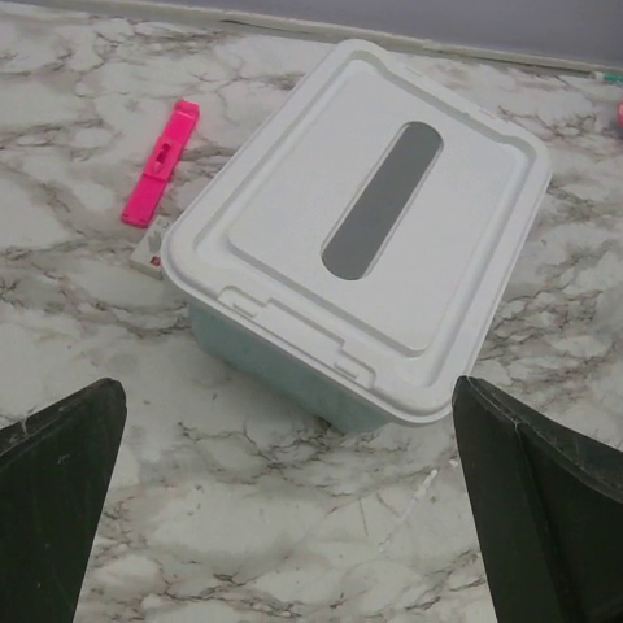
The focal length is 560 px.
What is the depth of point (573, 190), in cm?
68.1
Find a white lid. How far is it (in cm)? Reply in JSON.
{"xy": [377, 310], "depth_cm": 36.3}
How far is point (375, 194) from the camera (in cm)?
40.5
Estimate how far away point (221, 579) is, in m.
0.416
